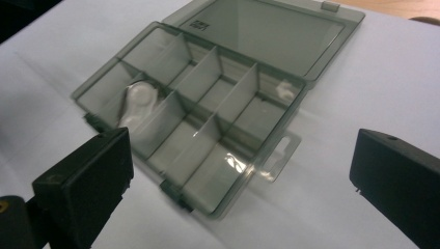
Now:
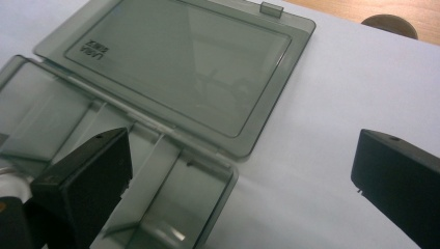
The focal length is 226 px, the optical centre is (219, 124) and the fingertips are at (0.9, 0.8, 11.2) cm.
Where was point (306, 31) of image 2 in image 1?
[356, 21]
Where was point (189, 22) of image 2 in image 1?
[266, 13]
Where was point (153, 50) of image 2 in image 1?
[240, 28]
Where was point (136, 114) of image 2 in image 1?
[227, 62]
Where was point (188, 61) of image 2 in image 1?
[264, 36]
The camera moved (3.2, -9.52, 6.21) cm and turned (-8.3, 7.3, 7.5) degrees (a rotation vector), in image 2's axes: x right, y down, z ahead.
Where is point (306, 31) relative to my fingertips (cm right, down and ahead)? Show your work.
In image 1: (356, 21)
Lens distortion: small
Without the rotation = (356, 21) rotated by (8.3, -7.3, -7.5) degrees = (312, -29)
Parallax in y = -29 − 31 = -60 px
Pixels from centre = -29 − 124 = -153 px
Depth = (focal length × move down − pixels from centre × move ahead) / parallax = (226 × (-9.52) − (-153) × 6.21) / (-60) = (-2151.52 − (-950.13)) / (-60) = -1201.39 / (-60) = 20.0 cm
Right of the camera = (x − centre x) × depth / focal length = (306 − 219) × 20.0 / 226 = 7.7 cm
Down from the camera = (y − centre y) × depth / focal length = (31 − 124) × 20.0 / 226 = -8.2 cm
From the fingertips = (right, down, depth) − fingertips = (7.7, -8.2, 20.0) − (0.9, 0.8, 11.2) = (6.8, -9.0, 8.8) cm
If I closed now, would that point be between the fingertips? no
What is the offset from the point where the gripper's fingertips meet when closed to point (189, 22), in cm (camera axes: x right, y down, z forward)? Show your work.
In image 1: (266, 13)
Lens distortion: small
Without the rotation = (266, 13) rotated by (8.3, -7.3, -7.5) degrees = (221, -33)
Parallax in y = -33 − 22 = -55 px
Pixels from centre = -33 − 124 = -157 px
Depth = (focal length × move down − pixels from centre × move ahead) / parallax = (226 × (-9.52) − (-157) × 6.21) / (-55) = (-2151.52 − (-974.97)) / (-55) = -1176.55 / (-55) = 21.4 cm
Right of the camera = (x − centre x) × depth / focal length = (189 − 219) × 21.4 / 226 = -2.8 cm
Down from the camera = (y − centre y) × depth / focal length = (22 − 124) × 21.4 / 226 = -9.7 cm
From the fingertips = (right, down, depth) − fingertips = (-2.8, -9.7, 21.4) − (0.9, 0.8, 11.2) = (-3.7, -10.5, 10.2) cm
If I closed now, would that point be between the fingertips? no
